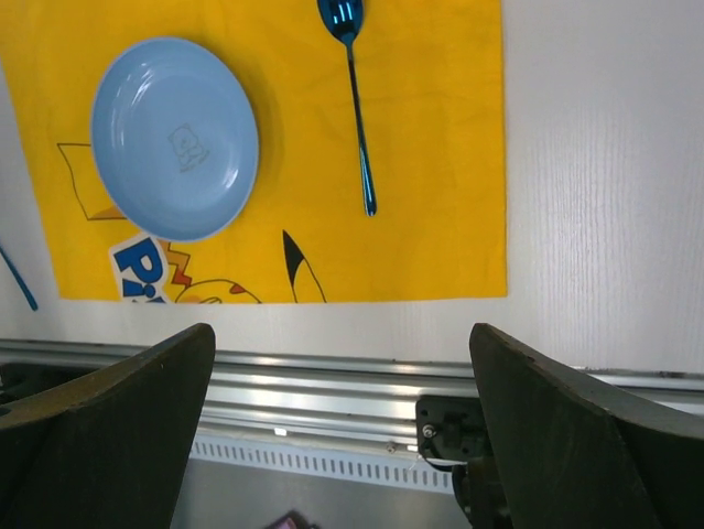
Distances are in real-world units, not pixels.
The distance separating the spot at [670, 35] and the spot at [233, 205] is roughly 0.40 meters.
The spot at [192, 509] appears at a camera distance of 0.59 meters.
In the comparison between the spot at [233, 205] and the spot at [61, 399], the closer to the camera is the spot at [61, 399].
